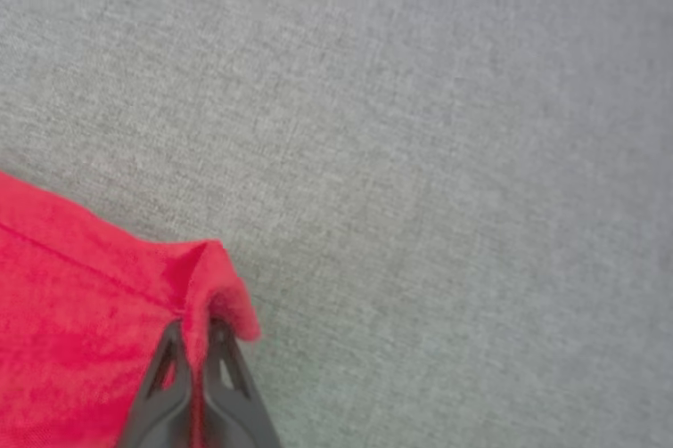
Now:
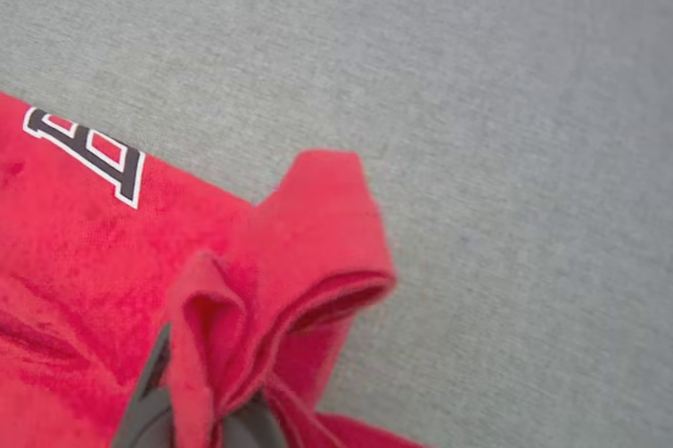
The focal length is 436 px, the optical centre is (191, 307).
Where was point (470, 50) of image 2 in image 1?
[262, 189]
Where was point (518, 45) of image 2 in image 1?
[334, 179]
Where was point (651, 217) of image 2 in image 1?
out of view
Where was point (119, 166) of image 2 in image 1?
moved
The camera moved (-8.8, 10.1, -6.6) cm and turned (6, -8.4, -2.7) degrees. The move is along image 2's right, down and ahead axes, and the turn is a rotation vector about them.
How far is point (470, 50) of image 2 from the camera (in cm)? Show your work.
Same point in image 1: (262, 189)
Lens distortion: too large to triangulate
Depth by eye ~ 20.0 cm
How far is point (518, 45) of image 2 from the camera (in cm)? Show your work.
Same point in image 1: (334, 179)
Lens distortion: too large to triangulate
Depth by eye ~ 19.9 cm
